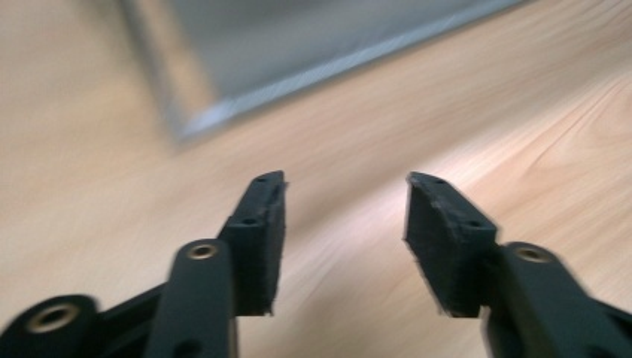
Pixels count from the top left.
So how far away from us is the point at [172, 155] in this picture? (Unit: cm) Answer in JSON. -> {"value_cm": 17.2}
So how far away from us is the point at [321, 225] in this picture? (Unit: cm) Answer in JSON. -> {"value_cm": 14.8}
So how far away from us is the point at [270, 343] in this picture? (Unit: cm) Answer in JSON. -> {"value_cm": 12.2}
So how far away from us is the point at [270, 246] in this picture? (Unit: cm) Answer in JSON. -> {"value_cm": 8.0}
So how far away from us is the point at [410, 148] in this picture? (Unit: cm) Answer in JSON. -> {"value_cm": 17.1}
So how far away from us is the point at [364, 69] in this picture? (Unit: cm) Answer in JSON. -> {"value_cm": 20.5}
